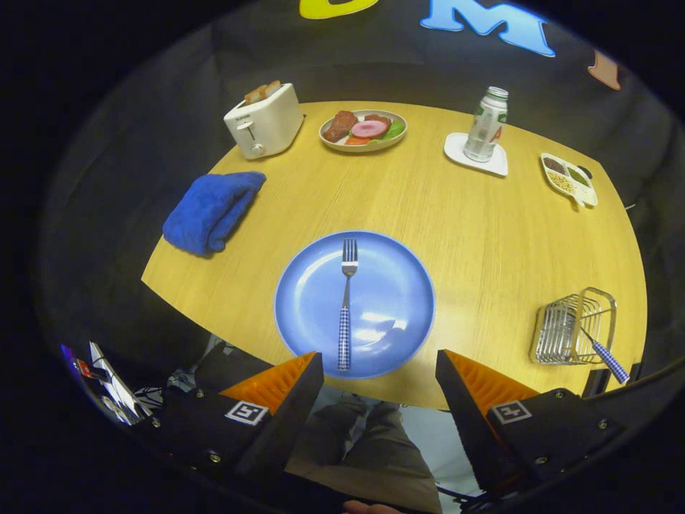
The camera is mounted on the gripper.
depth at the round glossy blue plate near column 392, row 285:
29 cm
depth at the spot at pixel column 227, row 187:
37 cm
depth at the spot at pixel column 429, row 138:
43 cm
